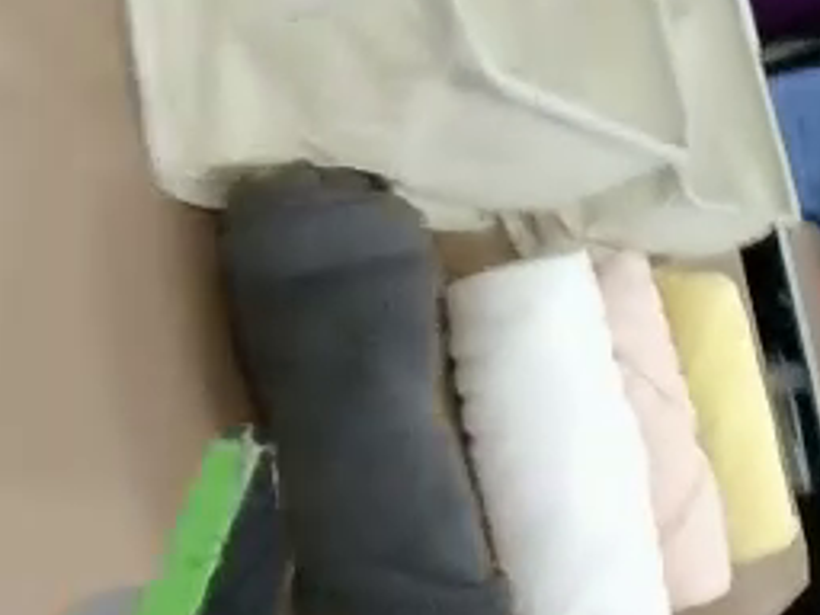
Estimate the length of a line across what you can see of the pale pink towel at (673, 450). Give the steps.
Actual size ≈ 21.5 cm
Opposite edges: (630, 253), (706, 600)
Size in pixels = sqrt((706 - 630)^2 + (600 - 253)^2) = 355 px
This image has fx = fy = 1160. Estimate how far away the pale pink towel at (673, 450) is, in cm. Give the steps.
Distance from the camera = focal length * actual size / size in pixels = 1160 * 21.5 / 355 = 70.3 cm
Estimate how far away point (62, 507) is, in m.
0.322
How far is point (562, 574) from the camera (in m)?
0.531
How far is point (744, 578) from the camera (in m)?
0.933
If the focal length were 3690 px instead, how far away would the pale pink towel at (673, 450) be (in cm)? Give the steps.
Distance from the camera = focal length * actual size / size in pixels = 3690 * 21.5 / 355 = 223.5 cm
